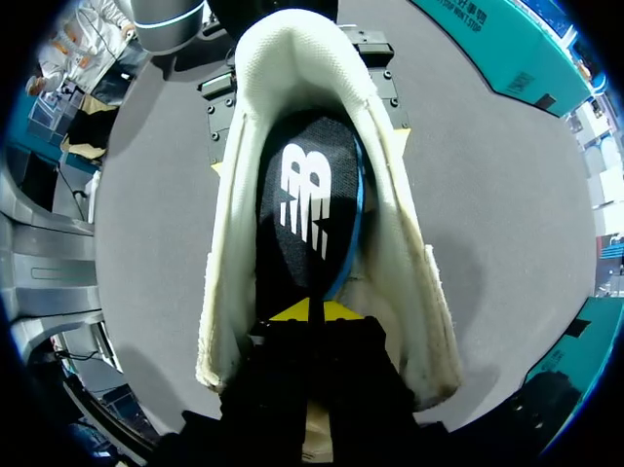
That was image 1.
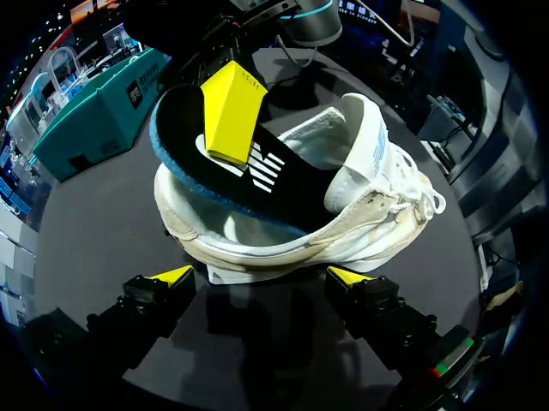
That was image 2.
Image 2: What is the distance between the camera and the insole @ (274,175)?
3.5 inches

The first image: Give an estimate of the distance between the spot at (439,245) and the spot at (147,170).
12.4 inches

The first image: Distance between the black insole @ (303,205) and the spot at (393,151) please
2.0 inches

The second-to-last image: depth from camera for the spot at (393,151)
2.5 inches

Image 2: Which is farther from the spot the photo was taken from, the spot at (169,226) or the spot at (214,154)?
the spot at (169,226)

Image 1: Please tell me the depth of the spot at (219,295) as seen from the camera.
2.4 inches

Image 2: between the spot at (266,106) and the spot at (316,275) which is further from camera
the spot at (266,106)

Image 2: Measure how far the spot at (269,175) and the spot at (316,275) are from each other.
5.0 inches

